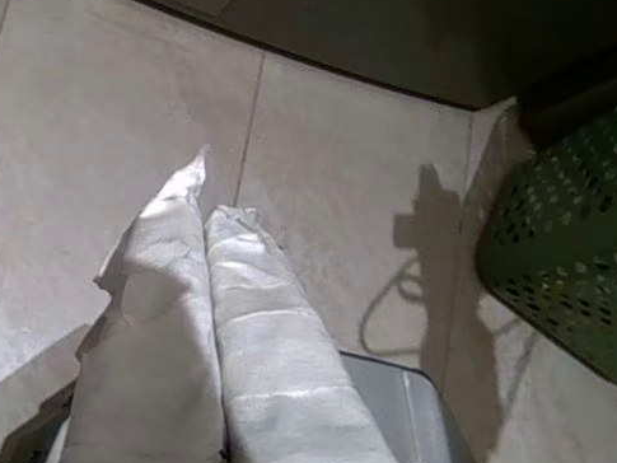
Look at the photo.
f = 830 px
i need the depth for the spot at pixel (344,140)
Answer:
around 1.177 meters
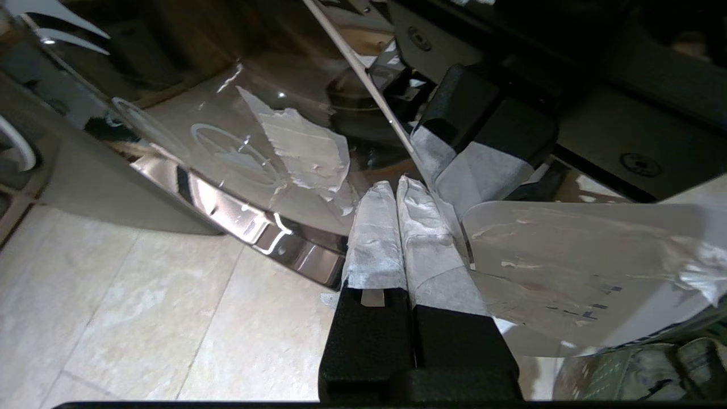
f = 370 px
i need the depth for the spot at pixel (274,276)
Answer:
around 0.813 meters
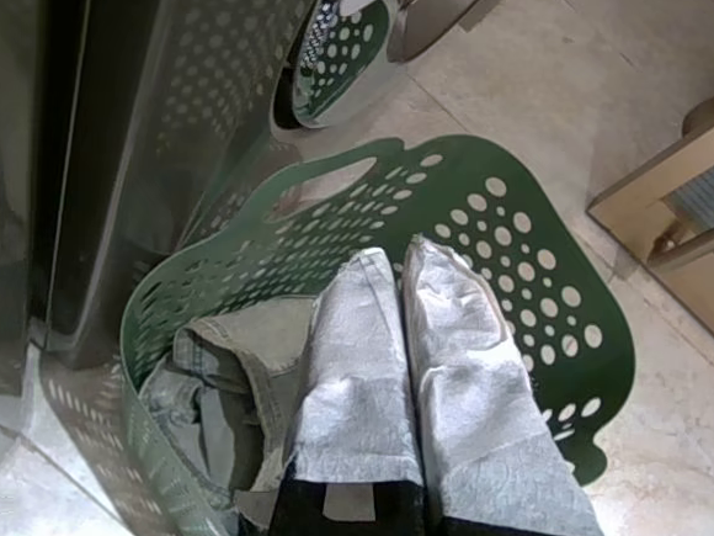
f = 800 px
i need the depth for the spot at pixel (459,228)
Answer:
around 0.782 meters
